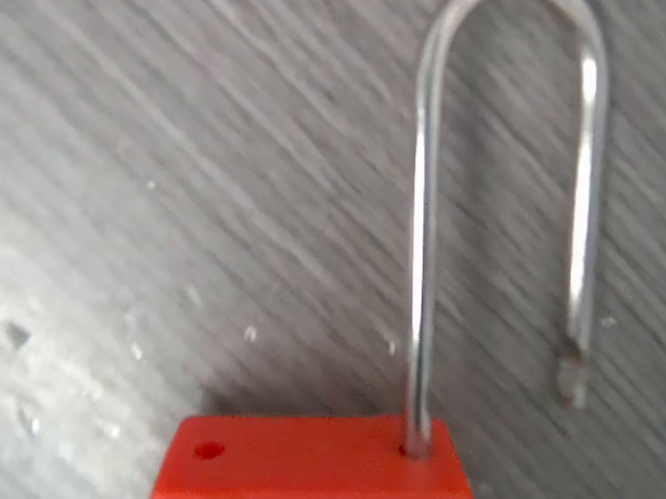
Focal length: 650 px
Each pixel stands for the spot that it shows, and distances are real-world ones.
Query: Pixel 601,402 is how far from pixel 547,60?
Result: approximately 0.049 m
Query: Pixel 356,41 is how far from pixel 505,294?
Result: approximately 0.041 m
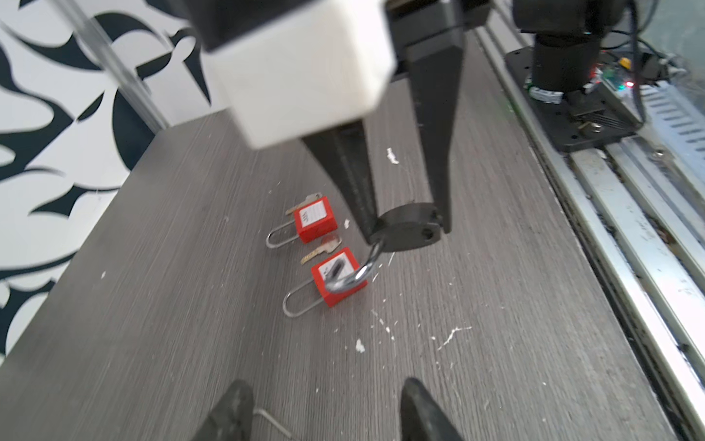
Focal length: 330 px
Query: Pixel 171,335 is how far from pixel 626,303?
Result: approximately 0.428 m
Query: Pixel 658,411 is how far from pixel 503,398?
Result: approximately 0.084 m
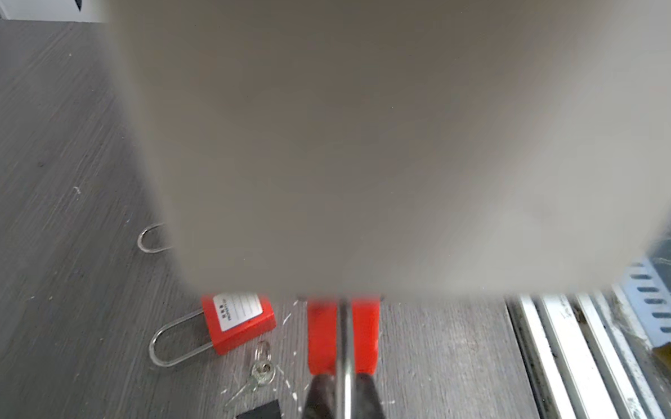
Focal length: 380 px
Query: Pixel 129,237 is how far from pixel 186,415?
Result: approximately 0.155 m
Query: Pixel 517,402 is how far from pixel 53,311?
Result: approximately 0.347 m
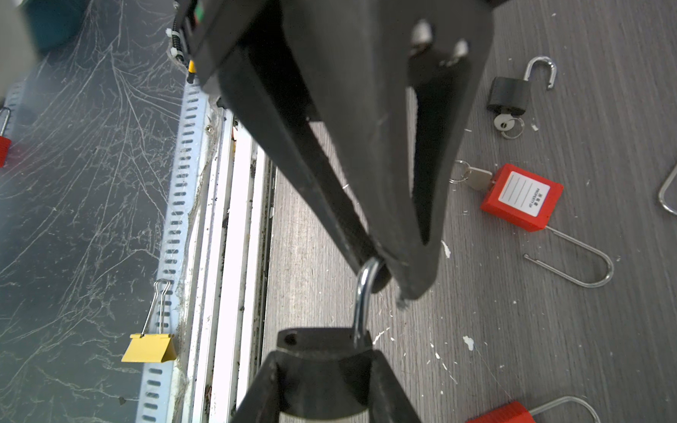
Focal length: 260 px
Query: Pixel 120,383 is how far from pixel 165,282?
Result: approximately 0.112 m
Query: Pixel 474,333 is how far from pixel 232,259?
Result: approximately 0.245 m
